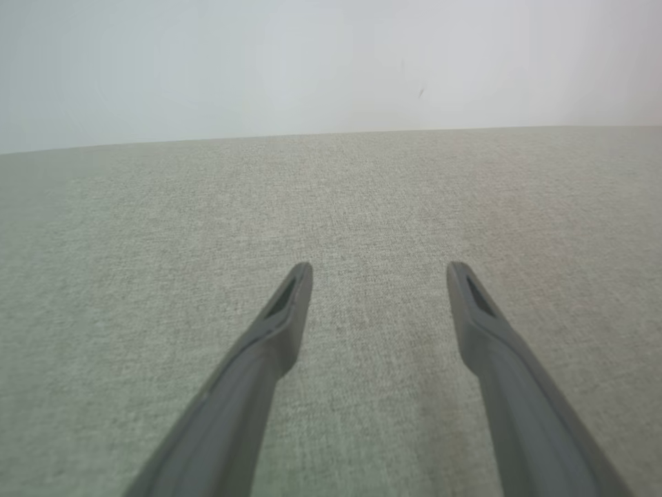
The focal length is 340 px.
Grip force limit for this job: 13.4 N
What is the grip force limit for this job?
13.4 N

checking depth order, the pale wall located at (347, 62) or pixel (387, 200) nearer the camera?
Pixel (387, 200).

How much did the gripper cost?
The photo doesn't show what the gripper cost, so I can't tell.

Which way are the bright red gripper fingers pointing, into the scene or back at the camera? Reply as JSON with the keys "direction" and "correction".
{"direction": "into the scene", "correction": "The gripper fingers are dark grey, not bright red."}

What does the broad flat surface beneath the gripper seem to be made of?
It seems to be covered in a woven, fabric-like material.

